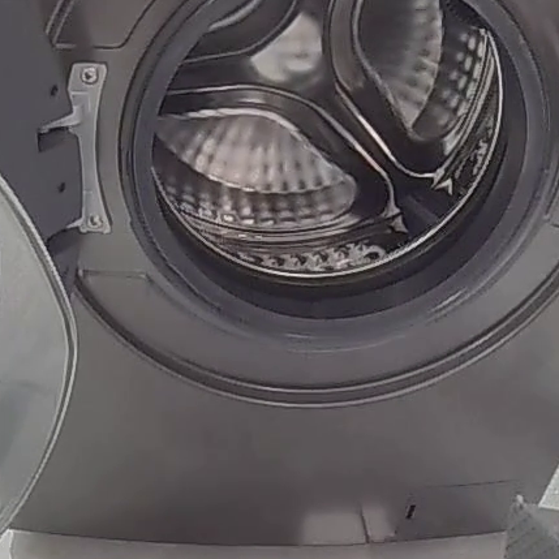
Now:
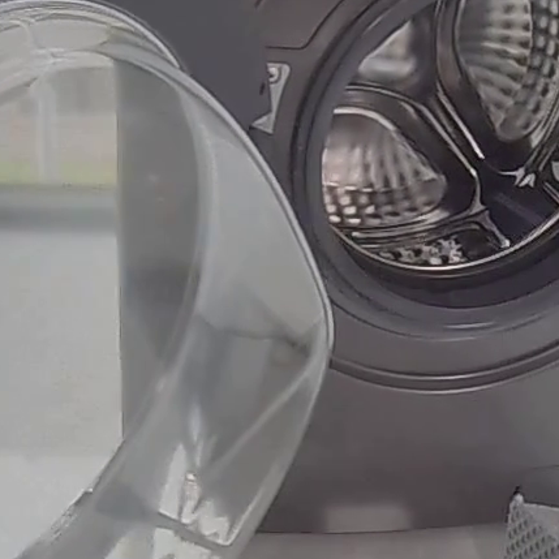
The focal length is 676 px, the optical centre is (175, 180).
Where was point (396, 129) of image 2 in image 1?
[297, 129]
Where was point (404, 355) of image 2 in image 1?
[266, 365]
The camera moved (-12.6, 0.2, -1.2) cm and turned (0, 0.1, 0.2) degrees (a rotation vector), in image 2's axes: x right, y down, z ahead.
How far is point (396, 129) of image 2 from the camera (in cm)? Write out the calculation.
Same point in image 1: (297, 129)
Lens distortion: too large to triangulate
Depth ~ 79.3 cm
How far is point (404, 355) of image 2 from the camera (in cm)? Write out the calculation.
Same point in image 1: (266, 365)
Lens distortion: too large to triangulate
Depth ~ 57.4 cm
